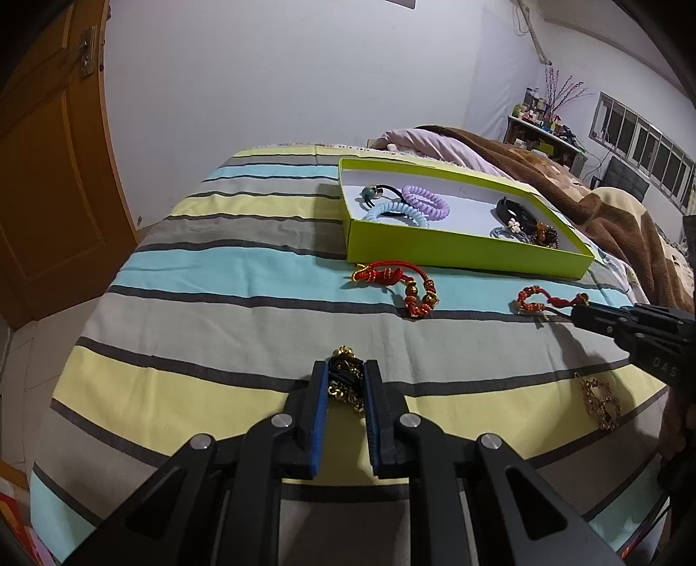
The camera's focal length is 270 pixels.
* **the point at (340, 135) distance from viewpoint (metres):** 1.188
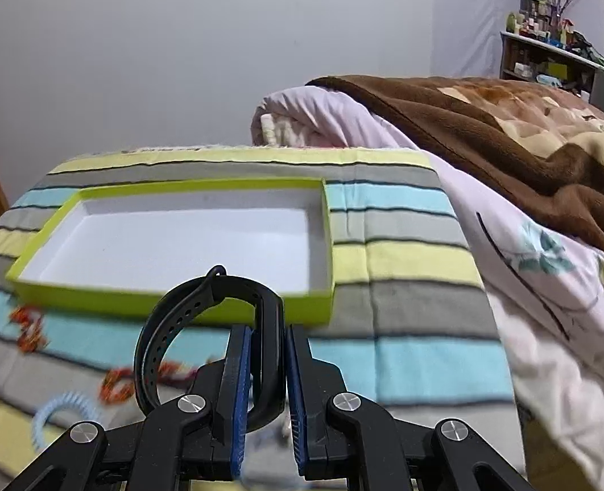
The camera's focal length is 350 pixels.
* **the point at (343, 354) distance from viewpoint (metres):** 0.221
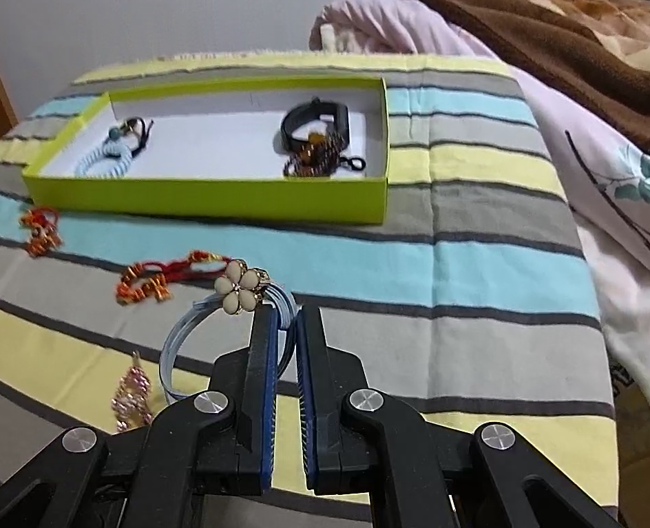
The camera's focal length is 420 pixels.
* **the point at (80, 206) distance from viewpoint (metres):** 0.276
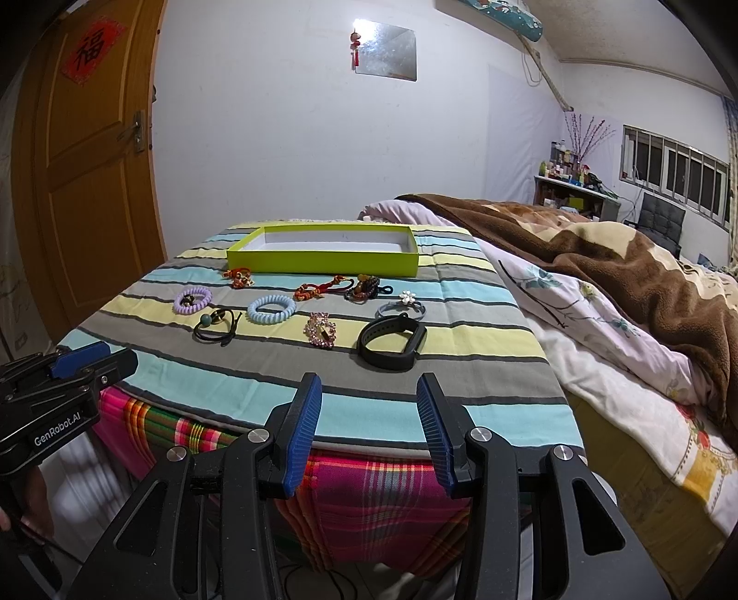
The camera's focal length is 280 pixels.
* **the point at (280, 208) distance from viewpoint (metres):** 1.397
